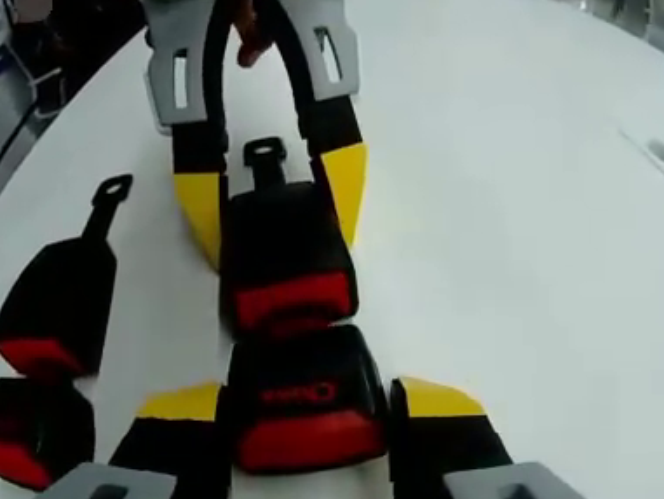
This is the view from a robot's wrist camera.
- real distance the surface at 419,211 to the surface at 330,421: 0.129 m
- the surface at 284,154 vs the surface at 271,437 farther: the surface at 284,154
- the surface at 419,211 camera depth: 0.198 m
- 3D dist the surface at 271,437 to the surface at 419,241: 0.120 m
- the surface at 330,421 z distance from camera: 0.100 m
